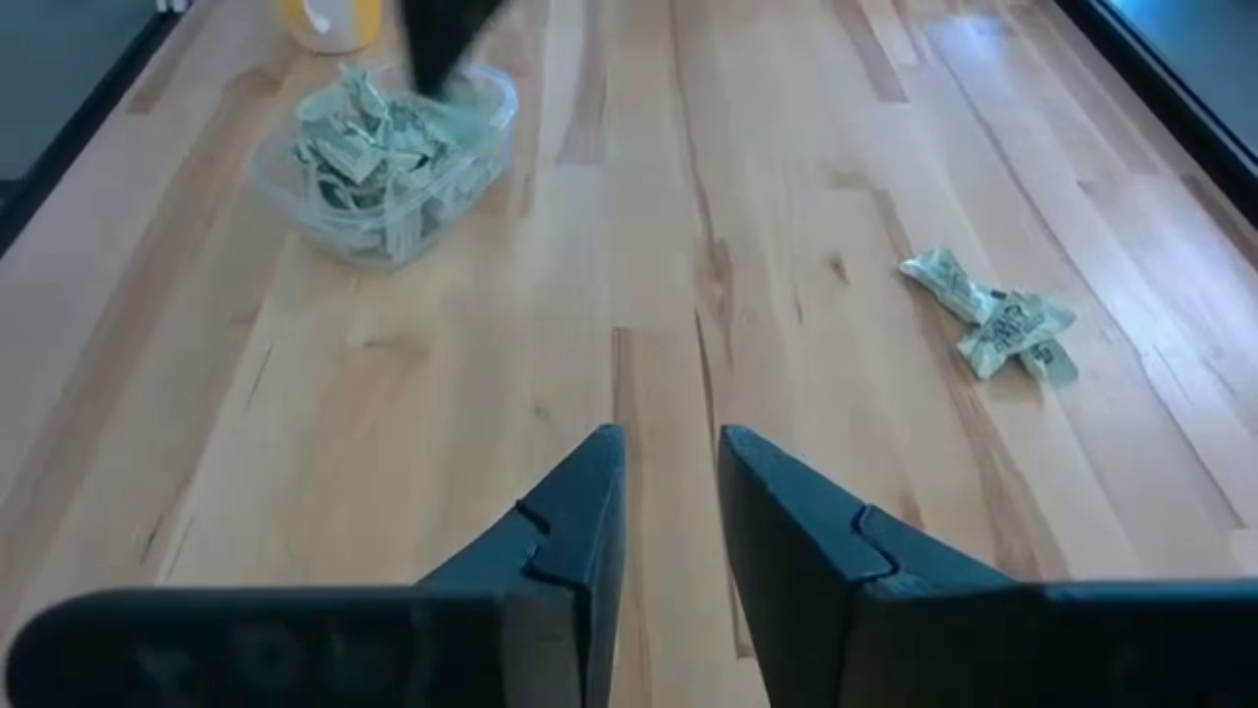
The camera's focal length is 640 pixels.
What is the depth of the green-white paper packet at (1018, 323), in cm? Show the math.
Real span ≈ 5.3 cm
Opposite edges: (967, 359), (1051, 301)
Span in pixels = √((1051 - 967)² + (359 - 301)²) = 102 px
Depth = focal length × real span / span in pixels = 640 × 5.3 / 102 = 33.3 cm
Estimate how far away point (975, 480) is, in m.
0.28
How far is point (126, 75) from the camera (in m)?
0.43
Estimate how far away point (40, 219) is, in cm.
34.8
